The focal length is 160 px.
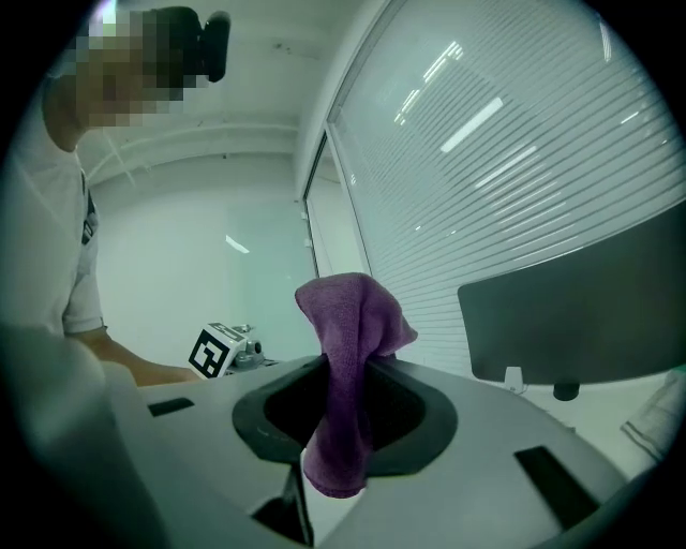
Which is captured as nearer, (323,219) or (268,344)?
(268,344)

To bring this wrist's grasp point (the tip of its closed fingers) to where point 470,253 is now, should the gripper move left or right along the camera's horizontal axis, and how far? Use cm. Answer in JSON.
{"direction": "right", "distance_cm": 33.0}

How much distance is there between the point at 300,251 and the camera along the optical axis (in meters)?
1.688

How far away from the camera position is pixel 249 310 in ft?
4.582

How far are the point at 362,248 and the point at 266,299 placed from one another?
1147 millimetres

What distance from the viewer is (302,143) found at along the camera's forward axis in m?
1.607

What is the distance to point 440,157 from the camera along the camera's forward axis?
377mm

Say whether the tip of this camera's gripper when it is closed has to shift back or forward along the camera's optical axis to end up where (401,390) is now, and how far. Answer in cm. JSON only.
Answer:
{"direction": "back", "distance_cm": 4.1}

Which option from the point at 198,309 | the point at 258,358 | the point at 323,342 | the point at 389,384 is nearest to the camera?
the point at 389,384

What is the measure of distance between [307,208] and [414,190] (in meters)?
1.617

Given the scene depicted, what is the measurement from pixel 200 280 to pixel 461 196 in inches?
81.10

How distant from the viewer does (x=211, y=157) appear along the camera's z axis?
5.762 feet

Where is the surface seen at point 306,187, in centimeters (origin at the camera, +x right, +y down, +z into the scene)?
(-43.0, -98.5, 168.0)

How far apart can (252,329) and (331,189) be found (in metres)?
1.679

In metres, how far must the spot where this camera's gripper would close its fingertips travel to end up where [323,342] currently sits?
0.011

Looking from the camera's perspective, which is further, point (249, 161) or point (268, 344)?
point (249, 161)

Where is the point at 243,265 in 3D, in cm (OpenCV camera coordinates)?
(-102.2, -8.8, 149.8)

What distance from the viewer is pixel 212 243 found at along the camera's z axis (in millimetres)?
1470

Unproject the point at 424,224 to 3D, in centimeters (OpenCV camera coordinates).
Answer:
(25.7, -15.7, 47.2)

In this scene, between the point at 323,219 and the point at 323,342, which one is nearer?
the point at 323,342

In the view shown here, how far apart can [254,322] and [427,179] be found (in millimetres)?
1636

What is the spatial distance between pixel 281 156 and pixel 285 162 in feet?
0.604

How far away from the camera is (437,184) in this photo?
1.331ft

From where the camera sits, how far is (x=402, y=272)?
23.03 inches

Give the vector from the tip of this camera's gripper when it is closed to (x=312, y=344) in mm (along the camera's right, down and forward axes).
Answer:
(-292, 617, 1339)

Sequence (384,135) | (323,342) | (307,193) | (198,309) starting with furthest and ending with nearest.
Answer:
(307,193)
(198,309)
(384,135)
(323,342)

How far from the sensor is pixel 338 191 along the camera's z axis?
165.9 centimetres
